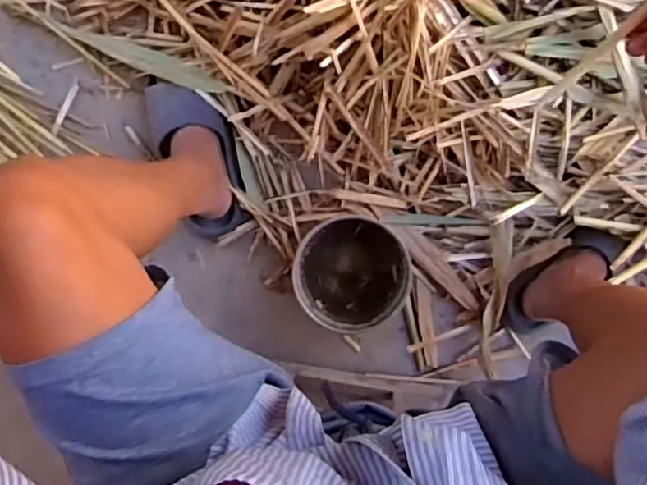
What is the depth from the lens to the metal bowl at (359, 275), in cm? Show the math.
Edge pixels: (291, 274), (412, 274)
Physical span parallel to the image plane ≈ 17.4 cm
Apparent span = 412 - 291 = 121 px
Focal length ≈ 600 px
Distance = focal length × physical span / apparent span = 600 × 17.4 / 121 = 86.3 cm
